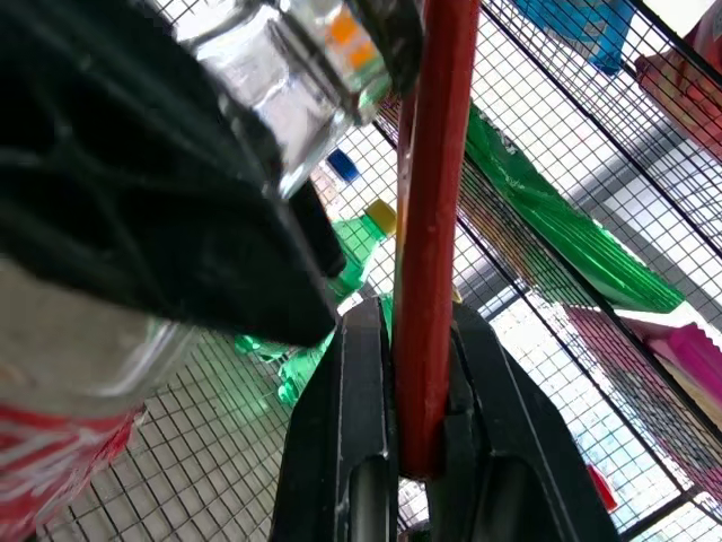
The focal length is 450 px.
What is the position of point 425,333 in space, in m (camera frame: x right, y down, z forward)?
(0.010, 0.009, 0.063)

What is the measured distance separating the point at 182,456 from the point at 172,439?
0.033 ft

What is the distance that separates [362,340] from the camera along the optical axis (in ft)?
0.25

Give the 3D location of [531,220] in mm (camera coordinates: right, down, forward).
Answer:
(77, -21, 193)

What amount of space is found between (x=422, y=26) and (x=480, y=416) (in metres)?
0.06

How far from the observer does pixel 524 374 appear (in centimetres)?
7.0

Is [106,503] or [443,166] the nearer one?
[443,166]

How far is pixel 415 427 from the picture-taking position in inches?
2.53

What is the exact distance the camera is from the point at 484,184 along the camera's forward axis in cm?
20.6

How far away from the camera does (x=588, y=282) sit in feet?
0.63

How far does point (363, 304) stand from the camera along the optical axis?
0.09 m

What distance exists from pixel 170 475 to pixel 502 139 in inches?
8.92

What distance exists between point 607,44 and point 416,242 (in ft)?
1.19

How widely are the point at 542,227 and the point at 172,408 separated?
211 millimetres

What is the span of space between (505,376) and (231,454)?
231 millimetres

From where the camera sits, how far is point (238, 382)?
1.039 ft

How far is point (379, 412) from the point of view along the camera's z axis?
62 mm

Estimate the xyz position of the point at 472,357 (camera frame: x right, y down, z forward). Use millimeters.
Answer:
(19, 14, 72)

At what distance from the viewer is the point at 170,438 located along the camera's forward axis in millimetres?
227

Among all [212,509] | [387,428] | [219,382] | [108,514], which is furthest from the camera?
[219,382]

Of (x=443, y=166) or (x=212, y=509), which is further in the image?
(x=212, y=509)

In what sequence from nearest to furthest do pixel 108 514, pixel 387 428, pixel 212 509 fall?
pixel 387 428 → pixel 108 514 → pixel 212 509

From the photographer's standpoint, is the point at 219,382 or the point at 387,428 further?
the point at 219,382
